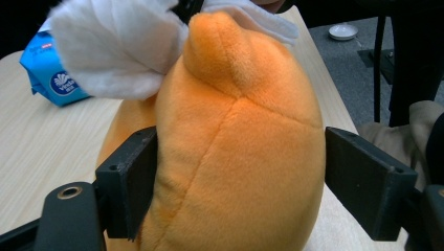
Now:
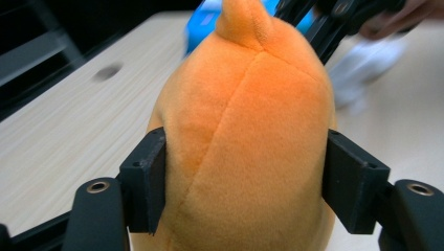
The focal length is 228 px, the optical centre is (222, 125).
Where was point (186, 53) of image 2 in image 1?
[34, 89]
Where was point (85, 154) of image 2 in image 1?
out of view
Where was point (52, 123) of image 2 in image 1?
out of view
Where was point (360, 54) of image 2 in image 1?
hidden
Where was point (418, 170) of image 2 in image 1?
hidden
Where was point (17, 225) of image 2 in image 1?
out of view
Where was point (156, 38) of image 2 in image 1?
[10, 78]
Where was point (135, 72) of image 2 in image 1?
out of view
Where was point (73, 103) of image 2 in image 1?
out of view
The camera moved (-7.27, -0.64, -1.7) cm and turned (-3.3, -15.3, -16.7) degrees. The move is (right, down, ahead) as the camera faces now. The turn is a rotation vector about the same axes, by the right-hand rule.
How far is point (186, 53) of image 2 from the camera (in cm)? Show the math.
Same point in image 1: (34, 89)
Lens distortion: small
Corrected for the turn = (34, 89) rotated by (3.3, 15.3, 16.7) degrees = (133, 44)
Shift in x = 133 - 186 = -53 px
Pixels from centre = 133 - 222 = -89 px
Depth = (focal length * move right - pixels from centre * move ahead) / shift = (228 * (-7.27) - (-89) * (-1.7)) / (-53) = (-1657.56 - 151.3) / (-53) = -1808.86 / (-53) = 34.1 cm
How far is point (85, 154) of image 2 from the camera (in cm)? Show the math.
Same point in image 1: out of view, so can't triangulate
Depth ~ 27.4 cm
